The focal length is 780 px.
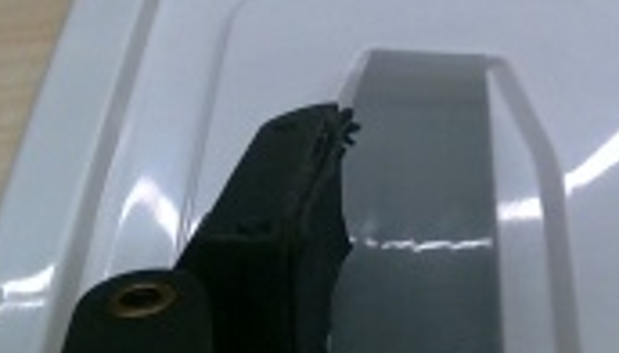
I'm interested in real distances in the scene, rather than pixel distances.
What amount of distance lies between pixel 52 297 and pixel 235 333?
8.8cm

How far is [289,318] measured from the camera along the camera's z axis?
78 mm

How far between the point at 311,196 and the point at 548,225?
0.095 m

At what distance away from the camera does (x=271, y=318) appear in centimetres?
7.8

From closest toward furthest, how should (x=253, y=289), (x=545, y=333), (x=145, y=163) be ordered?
(x=253, y=289) → (x=545, y=333) → (x=145, y=163)

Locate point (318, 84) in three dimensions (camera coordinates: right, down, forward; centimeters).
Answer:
(0.3, -2.2, 18.7)

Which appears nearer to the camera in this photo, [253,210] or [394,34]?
[253,210]

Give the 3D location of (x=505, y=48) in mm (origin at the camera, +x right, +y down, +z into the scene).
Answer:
(49, -32, 189)

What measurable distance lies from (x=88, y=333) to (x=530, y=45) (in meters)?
0.147

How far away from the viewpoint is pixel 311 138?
0.097 m

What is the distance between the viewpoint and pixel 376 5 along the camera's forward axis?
196 mm

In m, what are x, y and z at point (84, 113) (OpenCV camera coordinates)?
(-0.047, -0.014, 0.177)

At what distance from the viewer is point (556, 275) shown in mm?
160

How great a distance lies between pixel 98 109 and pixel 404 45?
7.2 cm

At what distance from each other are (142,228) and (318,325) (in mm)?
88

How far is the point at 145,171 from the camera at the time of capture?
0.176m

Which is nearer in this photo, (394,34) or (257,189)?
(257,189)

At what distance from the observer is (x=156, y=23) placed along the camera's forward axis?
7.68 inches

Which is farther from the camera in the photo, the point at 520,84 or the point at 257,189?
the point at 520,84

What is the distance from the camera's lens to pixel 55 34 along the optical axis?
197 mm

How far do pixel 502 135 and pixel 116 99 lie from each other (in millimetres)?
87

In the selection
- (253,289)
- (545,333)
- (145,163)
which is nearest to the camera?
(253,289)

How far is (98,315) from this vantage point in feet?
0.237
